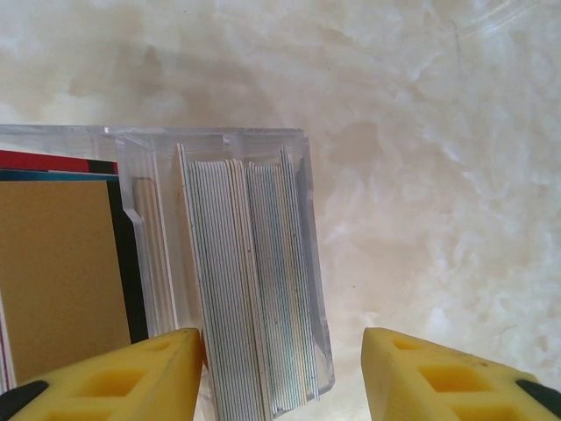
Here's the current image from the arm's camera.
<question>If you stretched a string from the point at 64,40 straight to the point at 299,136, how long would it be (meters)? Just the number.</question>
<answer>0.111</answer>
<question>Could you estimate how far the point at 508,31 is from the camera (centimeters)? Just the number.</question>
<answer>24.5</answer>
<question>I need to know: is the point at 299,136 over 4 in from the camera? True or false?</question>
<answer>true</answer>
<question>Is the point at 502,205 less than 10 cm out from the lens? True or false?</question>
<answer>false</answer>
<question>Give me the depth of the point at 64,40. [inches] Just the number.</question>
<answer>5.6</answer>
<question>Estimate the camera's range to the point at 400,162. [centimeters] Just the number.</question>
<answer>20.7</answer>
